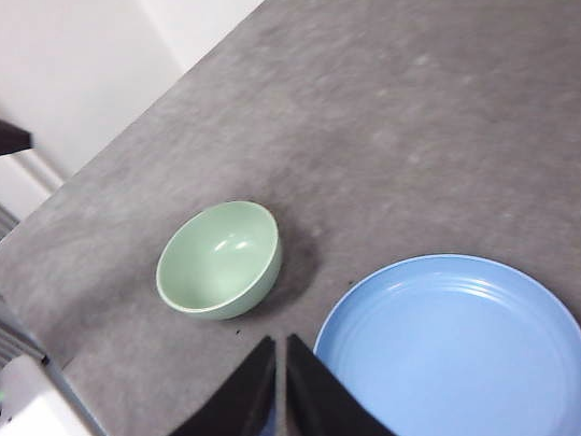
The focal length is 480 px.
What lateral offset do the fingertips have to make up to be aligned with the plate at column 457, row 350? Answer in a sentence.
The lateral offset of the plate at column 457, row 350 from the gripper fingertips is 5.6 inches right.

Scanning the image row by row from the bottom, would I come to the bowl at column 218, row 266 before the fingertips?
No.

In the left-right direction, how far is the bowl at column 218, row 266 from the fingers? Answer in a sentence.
To line the gripper up with the bowl at column 218, row 266, it needs to move 2.7 inches left.

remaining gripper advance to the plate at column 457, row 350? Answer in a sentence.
The axial distance from the jaws to the plate at column 457, row 350 is 8.7 inches.

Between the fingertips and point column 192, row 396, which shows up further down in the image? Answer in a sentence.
In the image, point column 192, row 396 appears further down.

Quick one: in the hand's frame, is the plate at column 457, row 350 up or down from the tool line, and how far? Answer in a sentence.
The up/down offset of the plate at column 457, row 350 from the tool axis, in gripper coordinates, is 6.0 inches down.

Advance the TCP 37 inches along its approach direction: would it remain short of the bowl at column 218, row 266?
no

